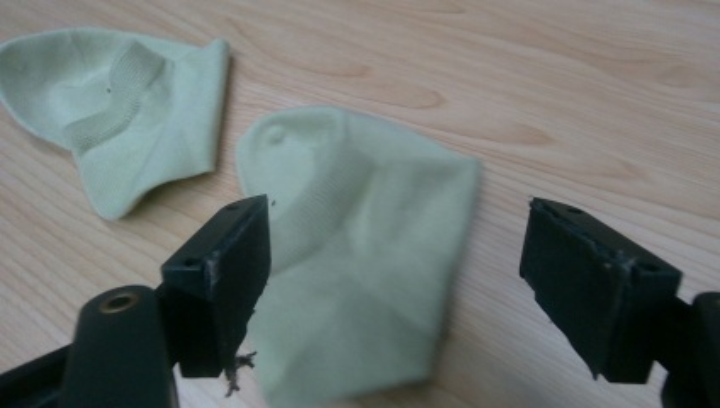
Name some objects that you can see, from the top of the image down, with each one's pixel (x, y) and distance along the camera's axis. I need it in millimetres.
1. light green sock: [136, 114], 176 mm
2. light green sock: [371, 218], 152 mm

